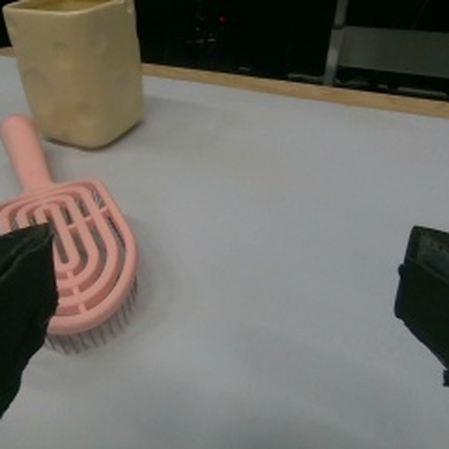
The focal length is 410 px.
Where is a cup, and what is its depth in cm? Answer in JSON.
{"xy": [73, 38], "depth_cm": 29.2}
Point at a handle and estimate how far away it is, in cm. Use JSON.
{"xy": [17, 128], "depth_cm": 31.8}
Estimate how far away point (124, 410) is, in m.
0.17
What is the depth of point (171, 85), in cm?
47.1
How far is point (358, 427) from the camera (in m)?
0.16
